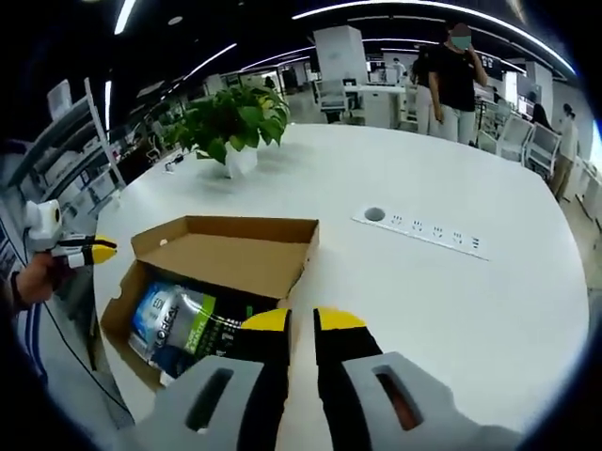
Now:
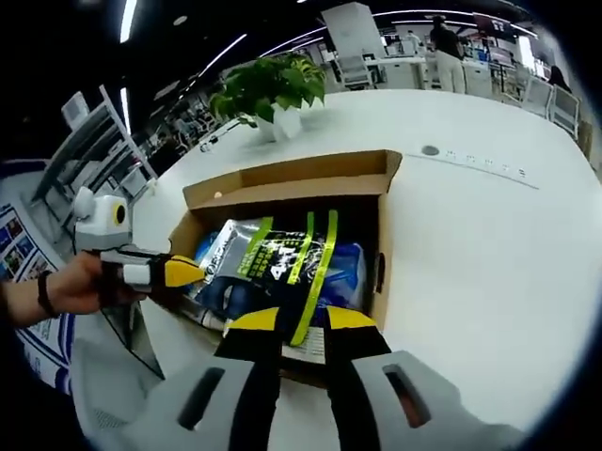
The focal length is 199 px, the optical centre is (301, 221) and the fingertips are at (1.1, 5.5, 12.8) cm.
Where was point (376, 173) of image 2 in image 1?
[303, 242]
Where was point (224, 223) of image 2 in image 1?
[165, 277]
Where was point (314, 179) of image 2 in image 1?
[248, 240]
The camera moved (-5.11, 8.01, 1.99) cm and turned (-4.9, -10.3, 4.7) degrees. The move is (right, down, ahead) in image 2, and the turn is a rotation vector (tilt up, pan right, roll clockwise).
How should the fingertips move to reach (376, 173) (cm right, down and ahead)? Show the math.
Same point in image 1: (303, 242)
Lens distortion: too large to triangulate
Depth: about 29.1 cm
Right of the camera: about 11.8 cm
Down from the camera: about -7.7 cm
Offset = (right, down, depth) - fingertips = (11.8, -7.7, 29.1) - (1.1, 5.5, 12.8) = (10.7, -13.2, 16.3) cm
Would closing now pinch that exact spot? no
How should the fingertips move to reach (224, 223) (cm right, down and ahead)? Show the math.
Same point in image 1: (165, 277)
Lens distortion: too large to triangulate
Depth: about 27.4 cm
Right of the camera: about -11.3 cm
Down from the camera: about 0.2 cm
Offset = (right, down, depth) - fingertips = (-11.3, 0.2, 27.4) - (1.1, 5.5, 12.8) = (-12.4, -5.3, 14.6) cm
Would closing now pinch that exact spot? no
